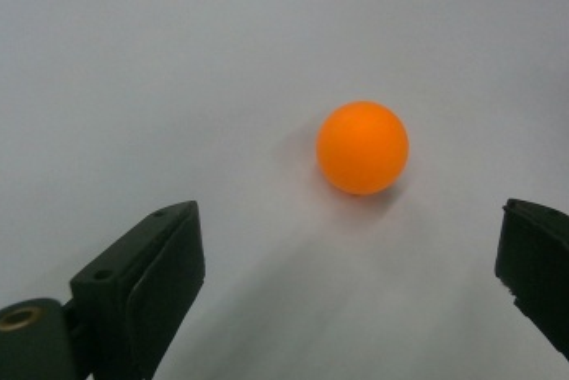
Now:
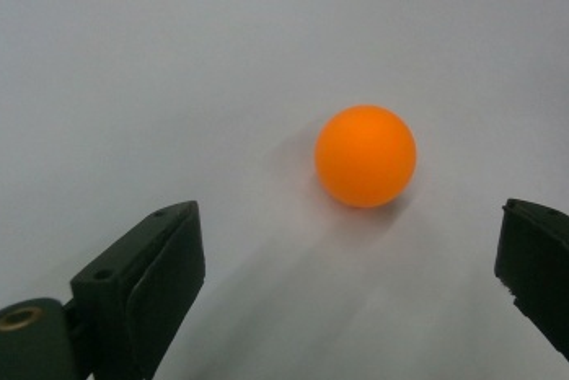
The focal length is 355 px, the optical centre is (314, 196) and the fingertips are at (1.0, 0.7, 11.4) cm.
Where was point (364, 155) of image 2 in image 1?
[362, 146]
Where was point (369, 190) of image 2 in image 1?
[366, 179]
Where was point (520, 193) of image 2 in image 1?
[507, 185]
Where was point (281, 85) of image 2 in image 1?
[283, 85]
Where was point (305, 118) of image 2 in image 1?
[307, 115]
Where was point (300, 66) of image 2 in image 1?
[302, 66]
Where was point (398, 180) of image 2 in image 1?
[393, 169]
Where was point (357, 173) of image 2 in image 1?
[355, 162]
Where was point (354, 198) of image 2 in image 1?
[353, 186]
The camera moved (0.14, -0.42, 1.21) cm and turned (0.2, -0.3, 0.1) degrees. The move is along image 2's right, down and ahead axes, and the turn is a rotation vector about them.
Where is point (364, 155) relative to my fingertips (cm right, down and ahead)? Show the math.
In image 1: (362, 146)
Lens distortion: small
With the camera's turn undone = (362, 146) rotated by (-0.2, 0.3, -0.1) degrees = (364, 147)
Shift in y = 147 - 155 = -8 px, too small to triangulate
Depth by eye ≈ 12.4 cm
Right of the camera = (x - centre x) * depth / focal length = (364 - 314) * 12.4 / 355 = 1.7 cm
Down from the camera = (y - centre y) * depth / focal length = (155 - 196) * 12.4 / 355 = -1.4 cm
From the fingertips = (right, down, depth) - fingertips = (1.7, -1.4, 12.4) - (1.0, 0.7, 11.4) = (0.7, -2.1, 1.0) cm
Between the fingers? no
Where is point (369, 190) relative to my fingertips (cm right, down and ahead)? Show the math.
In image 1: (366, 179)
Lens distortion: small
With the camera's turn undone = (366, 179) rotated by (-0.2, 0.3, -0.1) degrees = (368, 180)
Shift in y = 180 - 190 = -10 px
Pixels from centre = 180 - 196 = -16 px
Depth = (focal length * move down - pixels from centre * move ahead) / shift = (355 * (-0.42) - (-16) * 1.21) / (-10) = (-149.1 - (-19.36)) / (-10) = -129.74 / (-10) = 13.0 cm
Right of the camera = (x - centre x) * depth / focal length = (369 - 314) * 13.0 / 355 = 2.0 cm
Down from the camera = (y - centre y) * depth / focal length = (190 - 196) * 13.0 / 355 = -0.2 cm
From the fingertips = (right, down, depth) - fingertips = (2.0, -0.2, 13.0) - (1.0, 0.7, 11.4) = (1.0, -0.9, 1.6) cm
Between the fingers? no
